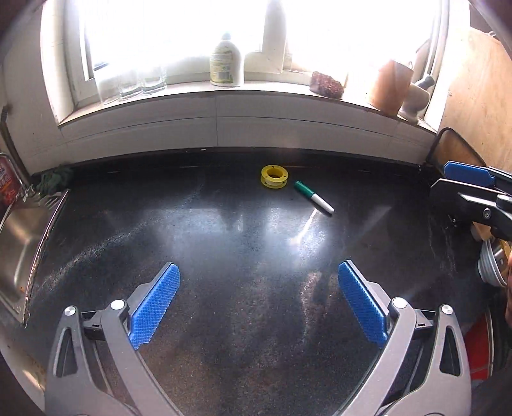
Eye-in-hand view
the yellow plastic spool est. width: 5.7 cm.
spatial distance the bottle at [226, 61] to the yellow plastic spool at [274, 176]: 26.8 cm.
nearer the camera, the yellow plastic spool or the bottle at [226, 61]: The bottle.
